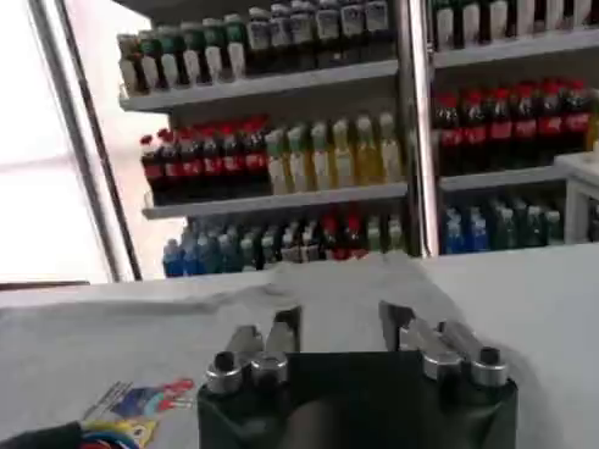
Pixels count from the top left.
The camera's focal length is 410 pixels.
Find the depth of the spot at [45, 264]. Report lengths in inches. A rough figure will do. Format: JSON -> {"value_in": 93}
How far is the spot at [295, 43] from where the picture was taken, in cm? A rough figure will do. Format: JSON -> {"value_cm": 122}
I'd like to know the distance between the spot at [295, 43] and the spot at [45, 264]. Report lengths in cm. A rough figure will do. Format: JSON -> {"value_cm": 195}
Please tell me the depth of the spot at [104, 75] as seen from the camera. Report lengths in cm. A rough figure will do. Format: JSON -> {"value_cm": 195}
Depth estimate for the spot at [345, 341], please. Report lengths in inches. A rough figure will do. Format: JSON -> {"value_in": 15}
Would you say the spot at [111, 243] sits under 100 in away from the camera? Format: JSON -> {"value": true}
